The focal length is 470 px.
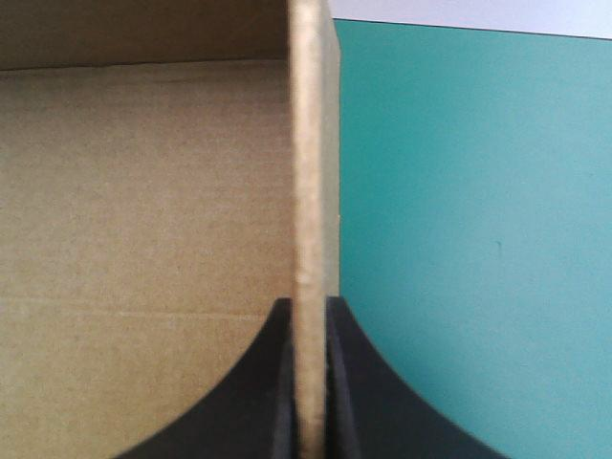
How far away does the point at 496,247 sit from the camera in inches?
13.94

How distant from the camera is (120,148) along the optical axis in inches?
7.34

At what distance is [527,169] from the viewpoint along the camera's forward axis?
37.2cm

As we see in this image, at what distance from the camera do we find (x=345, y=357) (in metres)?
0.09

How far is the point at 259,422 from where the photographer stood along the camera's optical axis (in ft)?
0.22

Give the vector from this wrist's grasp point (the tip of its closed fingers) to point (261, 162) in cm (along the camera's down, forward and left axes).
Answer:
(-4.9, 5.7, 1.8)

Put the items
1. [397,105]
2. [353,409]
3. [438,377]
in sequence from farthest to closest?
1. [397,105]
2. [438,377]
3. [353,409]

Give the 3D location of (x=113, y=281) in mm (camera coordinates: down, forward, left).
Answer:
(29, 185, 74)

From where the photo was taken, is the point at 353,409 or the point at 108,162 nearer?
the point at 353,409

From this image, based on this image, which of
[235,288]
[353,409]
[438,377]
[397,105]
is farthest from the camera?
[397,105]

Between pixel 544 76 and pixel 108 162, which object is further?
pixel 544 76

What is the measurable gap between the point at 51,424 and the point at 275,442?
0.17 meters

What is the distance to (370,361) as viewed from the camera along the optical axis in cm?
8.9

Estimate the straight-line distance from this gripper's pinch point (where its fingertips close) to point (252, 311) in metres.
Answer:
0.06

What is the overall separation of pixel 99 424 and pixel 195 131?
4.64 inches

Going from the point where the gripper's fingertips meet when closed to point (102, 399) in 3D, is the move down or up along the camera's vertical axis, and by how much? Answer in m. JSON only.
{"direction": "down", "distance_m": 0.041}

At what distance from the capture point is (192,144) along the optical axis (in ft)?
0.60

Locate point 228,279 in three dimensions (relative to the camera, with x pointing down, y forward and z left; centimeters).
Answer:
(2.8, 18.0, 2.9)

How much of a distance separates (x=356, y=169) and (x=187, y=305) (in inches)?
10.60

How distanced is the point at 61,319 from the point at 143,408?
0.156ft

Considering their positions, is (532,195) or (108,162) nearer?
(108,162)

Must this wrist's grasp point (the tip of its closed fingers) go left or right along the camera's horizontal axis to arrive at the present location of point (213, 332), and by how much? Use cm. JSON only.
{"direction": "left", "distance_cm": 3.6}

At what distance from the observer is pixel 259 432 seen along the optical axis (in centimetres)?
6.5

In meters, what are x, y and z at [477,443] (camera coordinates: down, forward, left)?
(0.032, 0.064, -0.023)

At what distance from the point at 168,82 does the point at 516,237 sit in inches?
10.95

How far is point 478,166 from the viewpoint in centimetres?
38.6

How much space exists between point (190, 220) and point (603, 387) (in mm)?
276
